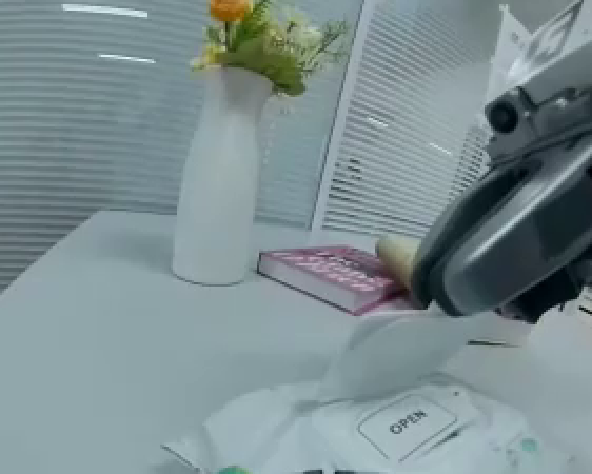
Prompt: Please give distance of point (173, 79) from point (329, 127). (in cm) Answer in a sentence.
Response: Point (173, 79) and point (329, 127) sit about 42 cm from each other.

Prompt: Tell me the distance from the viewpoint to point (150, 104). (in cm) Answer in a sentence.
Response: Point (150, 104) is at a depth of 73 cm.

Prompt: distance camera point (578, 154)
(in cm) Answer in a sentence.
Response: The distance between the lens and point (578, 154) is 10 cm.

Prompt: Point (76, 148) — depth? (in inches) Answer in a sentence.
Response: Along the camera's viewing axis, point (76, 148) is 27 in out.

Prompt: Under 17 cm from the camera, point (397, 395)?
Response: Yes.

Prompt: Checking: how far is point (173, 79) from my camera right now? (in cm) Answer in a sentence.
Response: In this image, the depth of point (173, 79) is roughly 74 cm.

